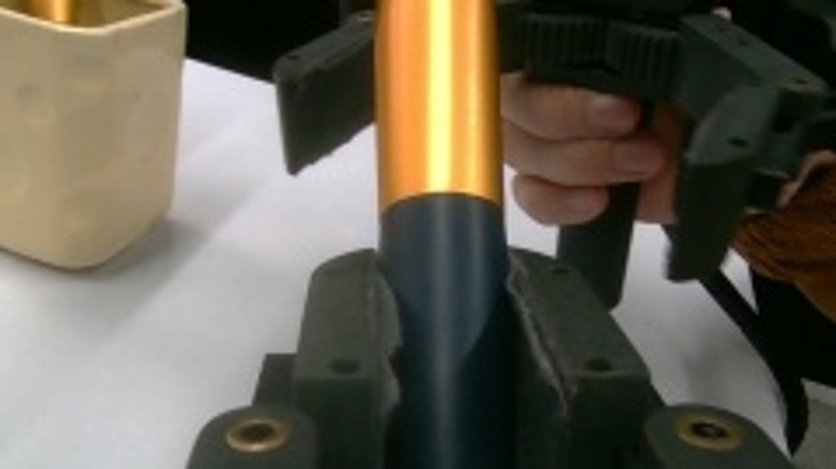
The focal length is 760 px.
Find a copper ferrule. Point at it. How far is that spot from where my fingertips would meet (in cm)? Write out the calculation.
Where the fingertips would meet: pixel (432, 317), depth ≈ 11.4 cm
Copper ferrule: pixel (435, 12), depth ≈ 9.2 cm
Forward = object depth − fingertip depth = 9.2 − 11.4 = -2.2 cm
Right of the fingertips ≈ -0.1 cm
Down from the fingertips ≈ -3.8 cm
Distance = √(forward² + right² + down²) = √((-2.2)² + (-0.1)² + (-3.8)²) = 4.4 cm
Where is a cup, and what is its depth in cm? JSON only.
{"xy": [54, 96], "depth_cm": 28.4}
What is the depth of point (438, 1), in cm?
9.3
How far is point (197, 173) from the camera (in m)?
0.437
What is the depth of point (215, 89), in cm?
55.5
